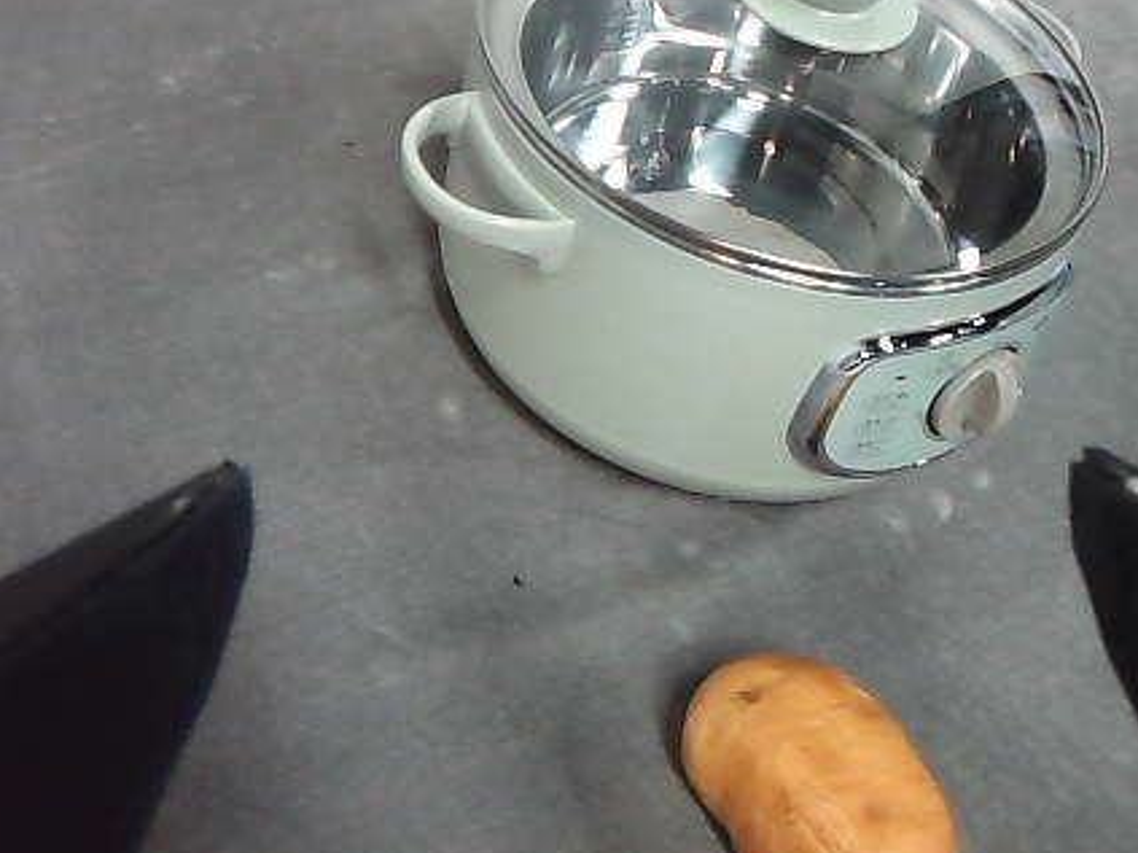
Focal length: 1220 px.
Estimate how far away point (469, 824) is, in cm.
37.3
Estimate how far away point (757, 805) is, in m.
0.357
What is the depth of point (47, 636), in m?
0.094
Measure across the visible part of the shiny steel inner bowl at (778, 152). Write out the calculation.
True size ≈ 20.9 cm
Edge pixels: (523, 30), (1071, 222)
Size in the image = sqrt((1071 - 523)^2 + (222 - 30)^2) = 581 px
